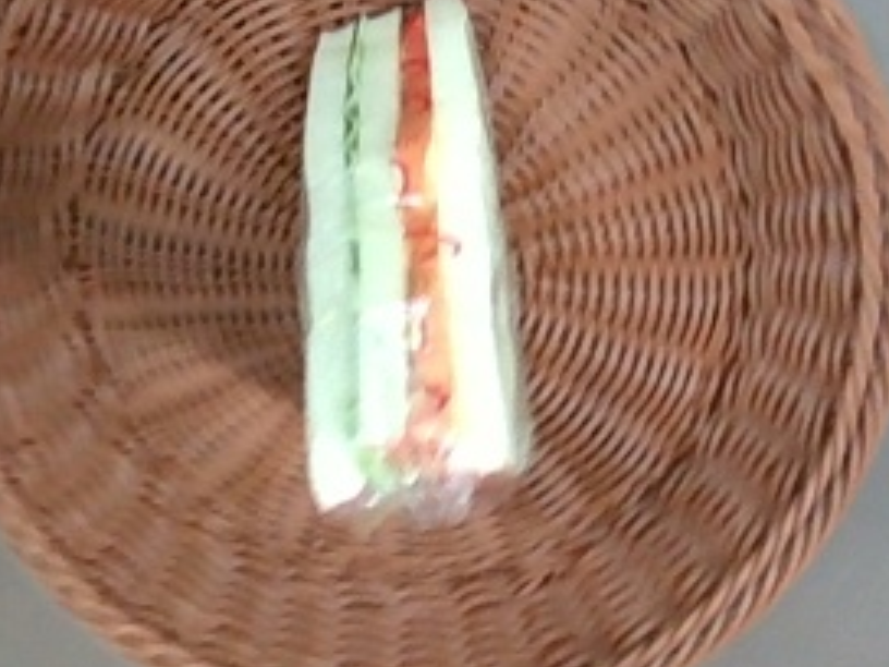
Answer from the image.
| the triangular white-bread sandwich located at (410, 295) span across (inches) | 2.1 |
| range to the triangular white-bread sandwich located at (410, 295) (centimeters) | 31.8 |
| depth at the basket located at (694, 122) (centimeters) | 39.2 |
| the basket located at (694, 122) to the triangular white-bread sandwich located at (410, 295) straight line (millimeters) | 128 |
